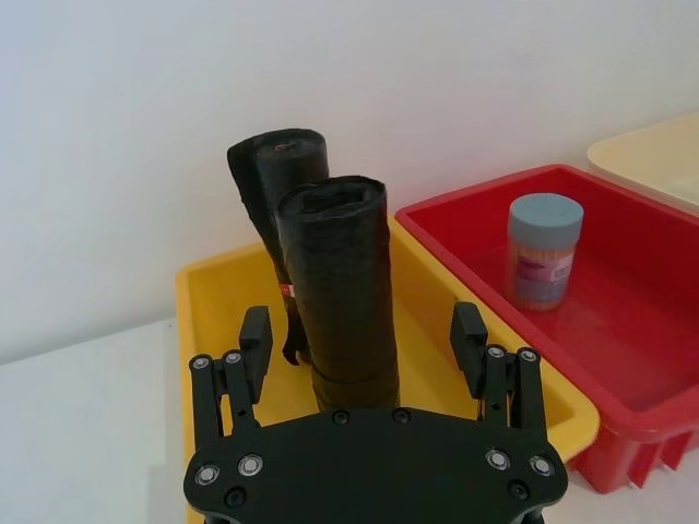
Is the taller roll located at (274, 180) farther from the camera than the garbage bag located at (336, 283)? Return a boolean.
Answer: true
Which sits in front relative to the camera, point (203, 308) or point (637, 135)? Tell me briefly.
Answer: Point (203, 308) is nearer the lens.
Can you see whether point (316, 40) or point (220, 247) is farther from the camera? Tell me briefly.
Answer: Looks like point (220, 247).
